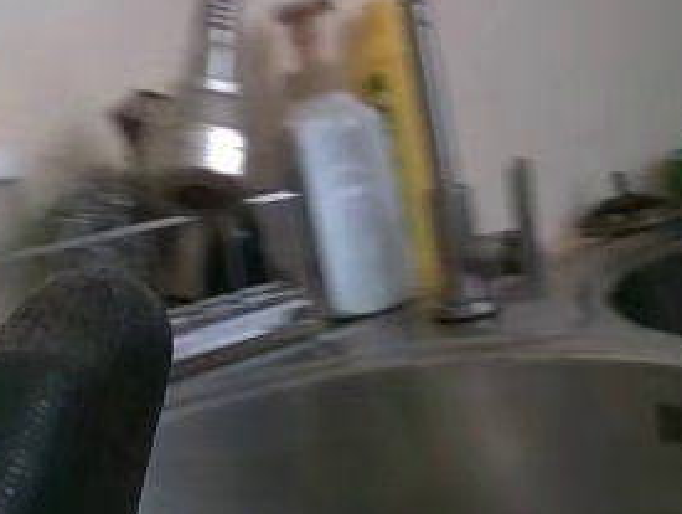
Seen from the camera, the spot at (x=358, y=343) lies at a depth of 22 in.
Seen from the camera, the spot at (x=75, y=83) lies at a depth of 22 in.
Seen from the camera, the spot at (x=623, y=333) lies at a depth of 19 in.
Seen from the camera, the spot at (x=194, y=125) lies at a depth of 14 in.
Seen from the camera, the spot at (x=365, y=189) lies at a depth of 23 in.
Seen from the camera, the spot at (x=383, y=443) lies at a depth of 20 in.
